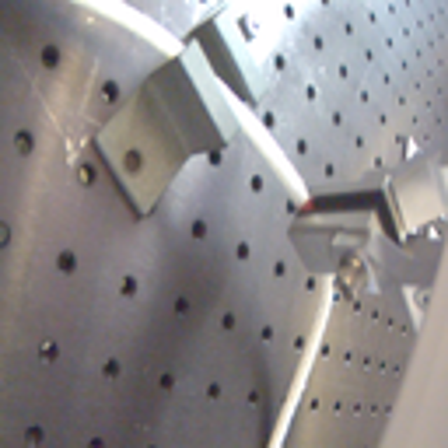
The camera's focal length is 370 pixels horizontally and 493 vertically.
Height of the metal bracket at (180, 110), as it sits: 2.8cm
